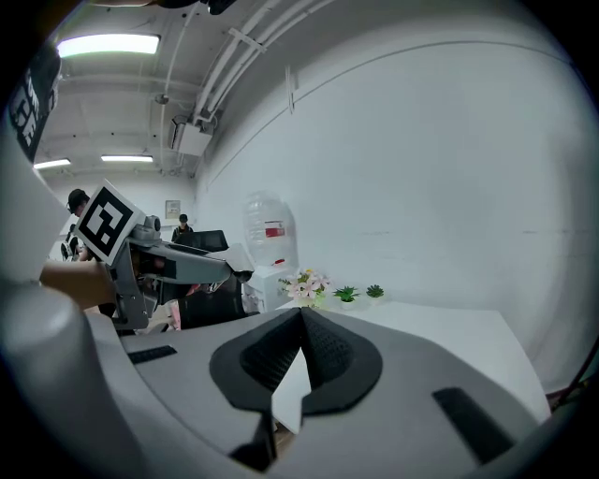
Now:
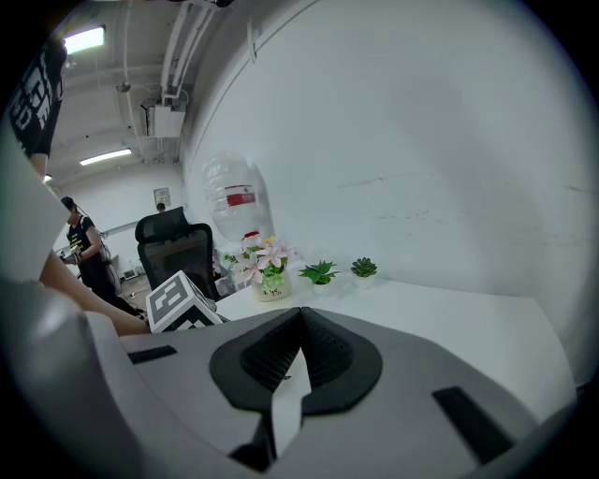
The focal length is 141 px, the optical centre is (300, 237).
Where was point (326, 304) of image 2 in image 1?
[351, 315]
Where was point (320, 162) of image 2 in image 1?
[345, 214]
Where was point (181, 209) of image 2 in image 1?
[220, 232]
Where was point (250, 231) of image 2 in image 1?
[279, 259]
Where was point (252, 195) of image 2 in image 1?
[283, 229]
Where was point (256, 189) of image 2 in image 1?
[286, 224]
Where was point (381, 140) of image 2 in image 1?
[390, 206]
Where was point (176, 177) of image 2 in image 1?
[189, 192]
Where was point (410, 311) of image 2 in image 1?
[406, 318]
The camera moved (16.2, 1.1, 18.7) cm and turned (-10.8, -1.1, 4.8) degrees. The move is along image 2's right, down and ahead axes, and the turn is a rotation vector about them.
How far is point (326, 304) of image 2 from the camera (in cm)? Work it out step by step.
Same point in image 1: (351, 315)
Lens distortion: too large to triangulate
Estimated depth ≈ 34.8 cm
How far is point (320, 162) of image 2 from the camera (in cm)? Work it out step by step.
Same point in image 1: (345, 214)
Lens distortion: too large to triangulate
Estimated depth ≈ 50.0 cm
